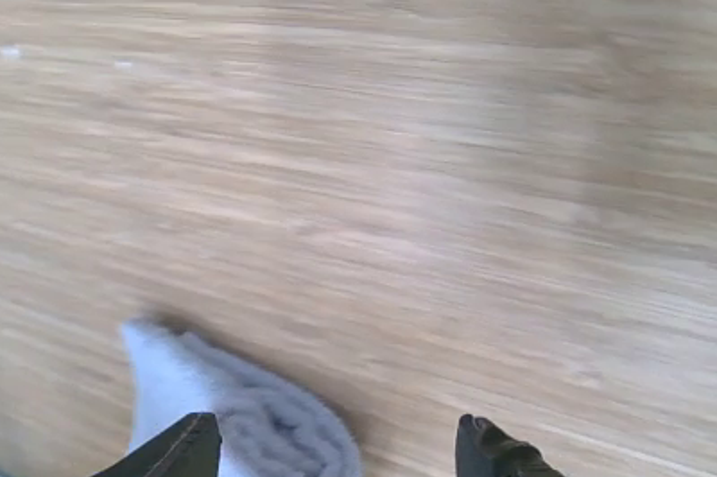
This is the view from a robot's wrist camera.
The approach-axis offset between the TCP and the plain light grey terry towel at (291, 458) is 5.1 centimeters.
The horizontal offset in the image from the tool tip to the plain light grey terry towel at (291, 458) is 1.8 centimeters to the left.
